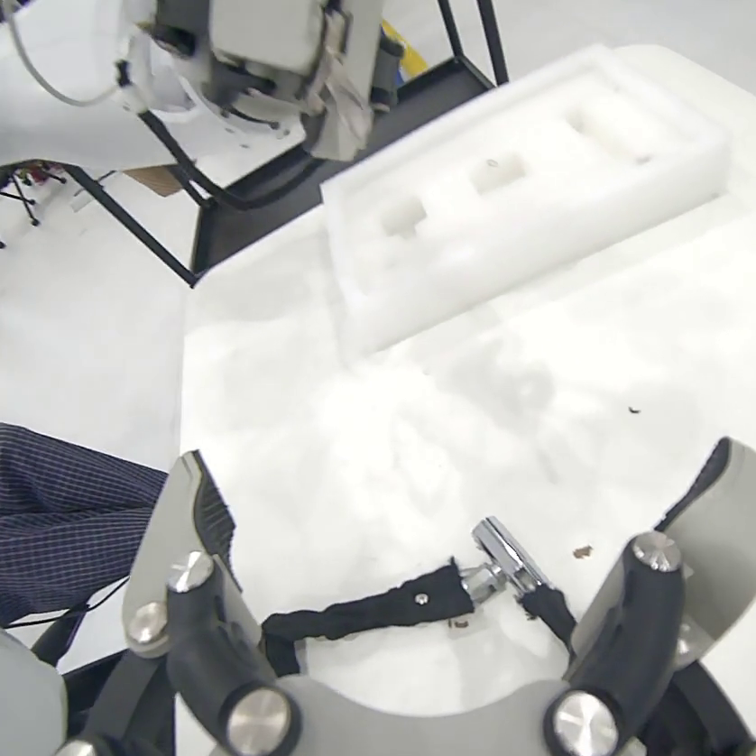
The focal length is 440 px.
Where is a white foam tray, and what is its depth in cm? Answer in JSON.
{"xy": [528, 224], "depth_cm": 31.4}
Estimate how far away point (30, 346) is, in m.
2.264
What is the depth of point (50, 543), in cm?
72.8
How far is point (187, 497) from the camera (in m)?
0.099
